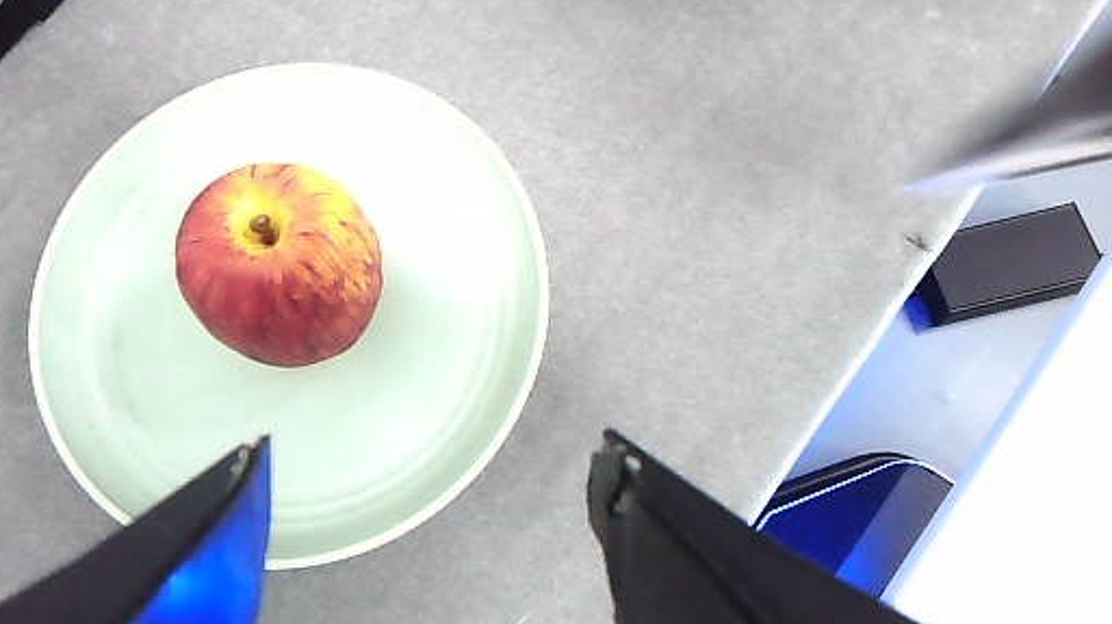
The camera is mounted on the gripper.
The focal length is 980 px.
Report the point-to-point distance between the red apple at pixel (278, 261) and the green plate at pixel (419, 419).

approximately 10.1 cm

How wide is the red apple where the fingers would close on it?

approximately 6.8 cm

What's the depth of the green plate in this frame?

approximately 37.2 cm

